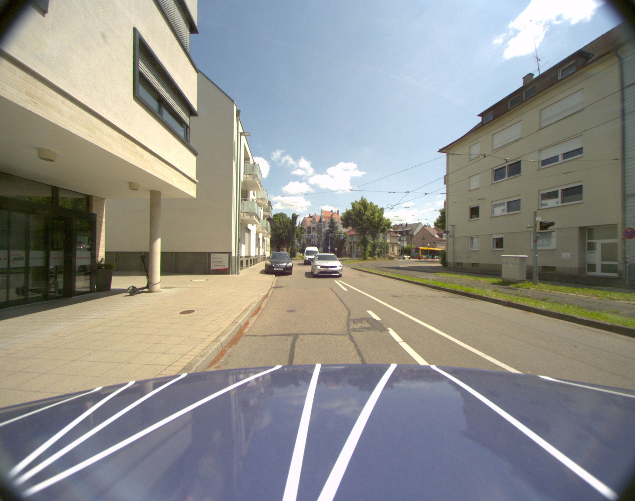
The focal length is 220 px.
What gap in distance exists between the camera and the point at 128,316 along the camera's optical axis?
510 centimetres

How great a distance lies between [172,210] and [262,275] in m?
7.06

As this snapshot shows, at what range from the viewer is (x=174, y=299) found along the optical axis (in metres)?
6.96

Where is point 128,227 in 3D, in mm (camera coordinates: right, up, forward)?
(-13018, 1767, 15213)

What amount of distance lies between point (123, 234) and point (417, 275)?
19.1 m

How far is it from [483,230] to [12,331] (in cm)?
2712

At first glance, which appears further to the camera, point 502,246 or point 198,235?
point 502,246

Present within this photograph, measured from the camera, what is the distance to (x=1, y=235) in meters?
4.96

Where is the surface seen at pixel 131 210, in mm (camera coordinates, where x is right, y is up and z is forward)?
(-12695, 2906, 15112)

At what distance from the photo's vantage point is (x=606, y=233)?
13.8 meters

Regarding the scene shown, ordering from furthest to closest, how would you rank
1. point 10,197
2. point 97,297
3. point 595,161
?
1. point 595,161
2. point 10,197
3. point 97,297

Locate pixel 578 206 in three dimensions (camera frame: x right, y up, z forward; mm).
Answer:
(16921, 3001, 14514)

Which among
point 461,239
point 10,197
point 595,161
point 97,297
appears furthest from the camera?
point 461,239

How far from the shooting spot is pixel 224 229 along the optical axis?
43.8 ft

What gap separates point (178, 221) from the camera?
14.2m

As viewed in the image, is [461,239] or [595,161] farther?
[461,239]

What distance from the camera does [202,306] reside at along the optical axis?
618cm

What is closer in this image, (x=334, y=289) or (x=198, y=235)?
(x=334, y=289)

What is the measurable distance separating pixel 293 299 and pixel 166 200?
5742 mm

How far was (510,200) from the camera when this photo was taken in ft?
61.4

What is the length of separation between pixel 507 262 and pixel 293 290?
10546 millimetres

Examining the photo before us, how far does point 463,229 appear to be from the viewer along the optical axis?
2297 cm

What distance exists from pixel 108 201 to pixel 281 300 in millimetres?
7364
